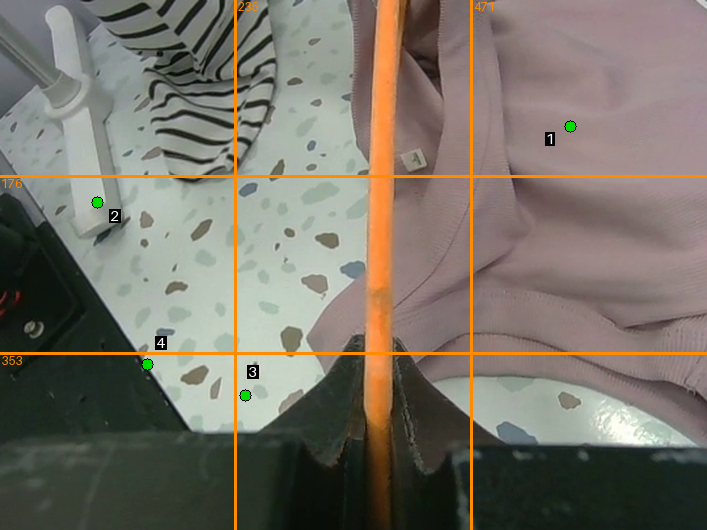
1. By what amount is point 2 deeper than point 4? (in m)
0.073 m
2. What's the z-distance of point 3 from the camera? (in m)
0.305 m
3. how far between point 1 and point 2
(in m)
0.352 m
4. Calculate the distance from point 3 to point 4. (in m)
0.085 m
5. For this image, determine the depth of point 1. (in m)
0.263 m
